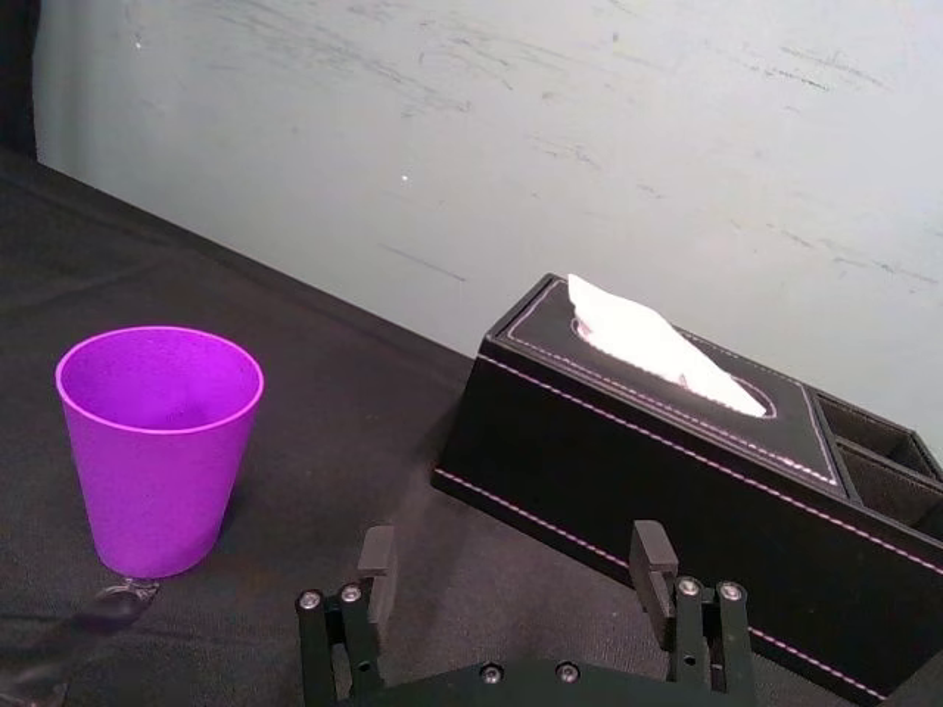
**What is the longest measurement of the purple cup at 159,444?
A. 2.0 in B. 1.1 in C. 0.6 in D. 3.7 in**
D.

